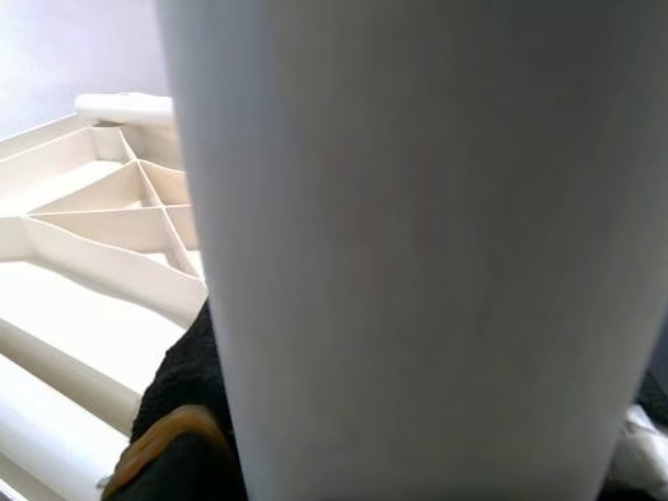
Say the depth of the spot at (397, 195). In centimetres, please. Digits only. 4.6
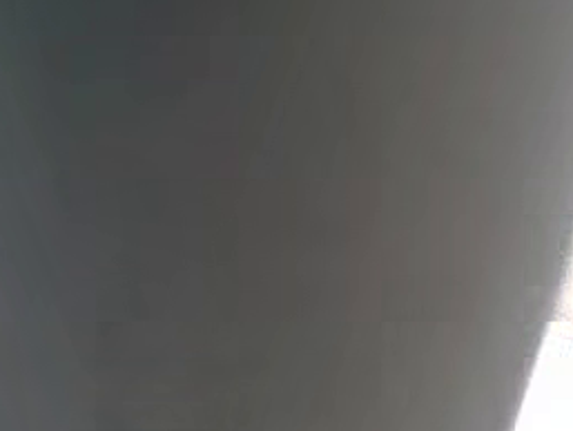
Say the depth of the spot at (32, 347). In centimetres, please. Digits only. 4.5
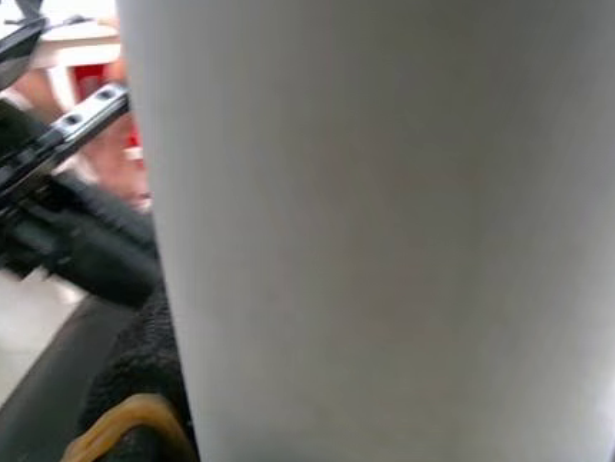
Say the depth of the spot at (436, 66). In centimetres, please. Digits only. 4.1
